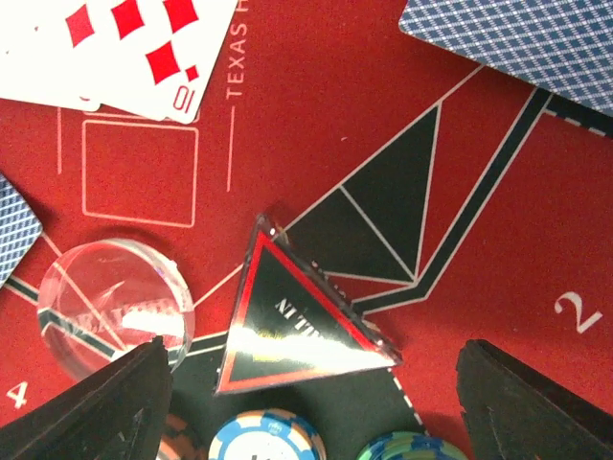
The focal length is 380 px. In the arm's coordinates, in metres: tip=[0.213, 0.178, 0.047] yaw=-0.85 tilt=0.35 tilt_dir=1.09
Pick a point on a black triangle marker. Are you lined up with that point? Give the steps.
Black triangle marker: pixel (297, 331)
Going straight down, the gripper lands at: (324, 321)
Error right in the picture ≈ -0.010 m
Error up in the picture ≈ -0.003 m
Picture right, in the arm's axes = (cos(yaw), sin(yaw)) = (cos(-0.85), sin(-0.85)) = (0.660, -0.751)
Picture up, in the arm's axes = (-sin(yaw), cos(yaw)) = (0.751, 0.660)
Move = error right × picture right + error up × picture up = -0.010 × (0.660, -0.751) + (-0.003) × (0.751, 0.660) = (-0.009, 0.006) m
Goal = tip + move = (0.213, 0.178) + (-0.009, 0.006) = (0.204, 0.184) m
Length of the move = √((-0.009)² + 0.006²) = 0.011 m
Lined up (within 0.02 m)? 0.011 < 0.02, so yes
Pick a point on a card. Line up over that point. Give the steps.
Card: pixel (20, 225)
Going straight down, the gripper lands at: (324, 321)
Error right in the picture ≈ -0.118 m
Error up in the picture ≈ 0.031 m
Picture right, in the arm's axes = (cos(yaw), sin(yaw)) = (cos(-0.85), sin(-0.85)) = (0.660, -0.751)
Picture up, in the arm's axes = (-sin(yaw), cos(yaw)) = (0.751, 0.660)
Move = error right × picture right + error up × picture up = -0.118 × (0.660, -0.751) + 0.031 × (0.751, 0.660) = (-0.055, 0.109) m
Goal = tip + move = (0.213, 0.178) + (-0.055, 0.109) = (0.158, 0.287) m
Length of the move = √((-0.055)² + 0.109²) = 0.122 m
Already lined up (within 0.02 m)? 0.122 ≥ 0.02, so no
